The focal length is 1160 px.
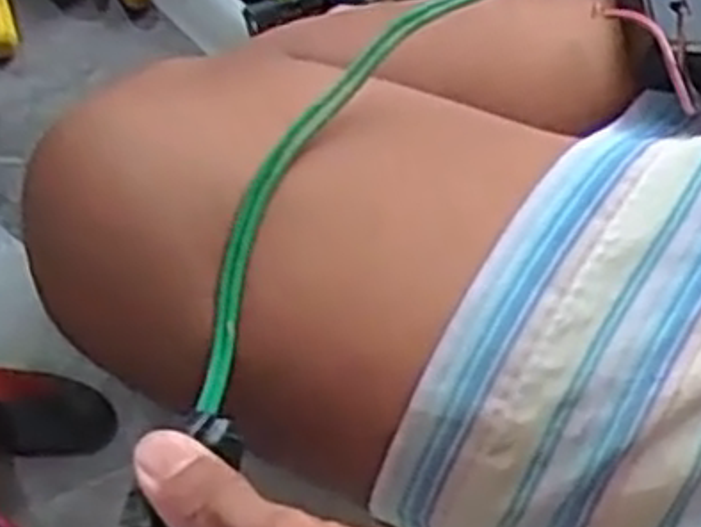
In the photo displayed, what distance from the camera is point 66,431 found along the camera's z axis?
48.3cm

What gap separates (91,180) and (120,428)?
14.2 centimetres

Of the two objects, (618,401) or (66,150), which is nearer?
(618,401)

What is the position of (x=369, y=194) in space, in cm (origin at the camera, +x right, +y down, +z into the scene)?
(0.6, -2.2, 36.7)

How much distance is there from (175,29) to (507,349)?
0.27 m

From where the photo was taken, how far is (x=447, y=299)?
36.2 cm

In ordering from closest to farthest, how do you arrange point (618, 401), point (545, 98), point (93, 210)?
point (618, 401) → point (93, 210) → point (545, 98)

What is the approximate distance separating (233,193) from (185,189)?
0.049ft

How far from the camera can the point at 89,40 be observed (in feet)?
1.77

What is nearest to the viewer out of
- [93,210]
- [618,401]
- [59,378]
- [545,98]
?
[618,401]

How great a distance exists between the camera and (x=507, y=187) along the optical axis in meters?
0.39

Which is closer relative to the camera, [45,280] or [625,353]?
[625,353]

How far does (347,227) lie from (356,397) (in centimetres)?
5.3

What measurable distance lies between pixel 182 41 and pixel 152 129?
0.18 metres

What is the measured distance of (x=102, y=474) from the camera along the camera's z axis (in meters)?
0.48

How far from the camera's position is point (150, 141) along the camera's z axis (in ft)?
1.22

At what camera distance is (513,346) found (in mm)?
349

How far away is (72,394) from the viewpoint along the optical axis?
1.590 ft

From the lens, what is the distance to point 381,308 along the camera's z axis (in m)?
0.36

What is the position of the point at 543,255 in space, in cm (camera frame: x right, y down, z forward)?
(6.0, -0.2, 35.5)

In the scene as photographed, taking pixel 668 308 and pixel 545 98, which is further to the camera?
pixel 545 98

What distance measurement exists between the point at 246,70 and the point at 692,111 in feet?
0.52

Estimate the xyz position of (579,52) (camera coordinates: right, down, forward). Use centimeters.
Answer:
(8.5, -7.8, 42.1)
